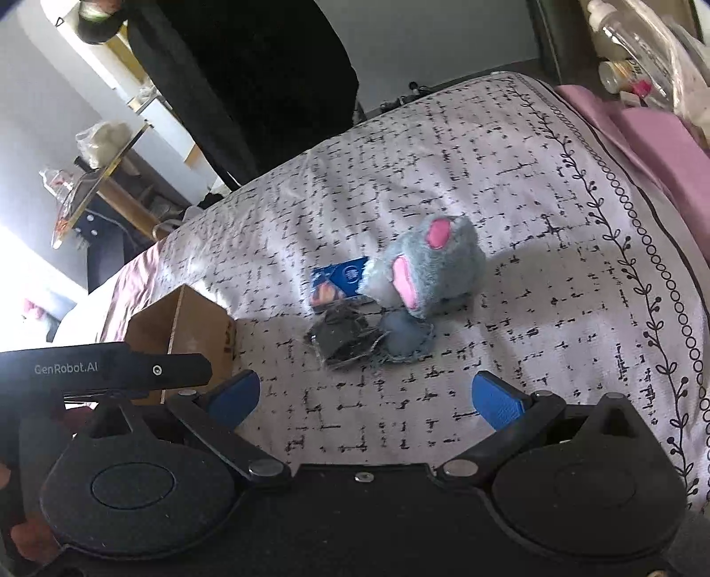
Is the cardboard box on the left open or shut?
Open

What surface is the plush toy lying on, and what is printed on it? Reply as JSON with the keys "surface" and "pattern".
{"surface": "white fabric, like a bed sheet", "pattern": "dark writing-like marks with a leafy vine border"}

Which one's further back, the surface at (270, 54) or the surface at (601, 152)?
the surface at (270, 54)

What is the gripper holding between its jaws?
Nothing, it's empty

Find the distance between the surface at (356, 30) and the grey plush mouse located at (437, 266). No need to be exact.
approximately 54 inches

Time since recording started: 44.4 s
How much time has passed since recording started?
44.4 s

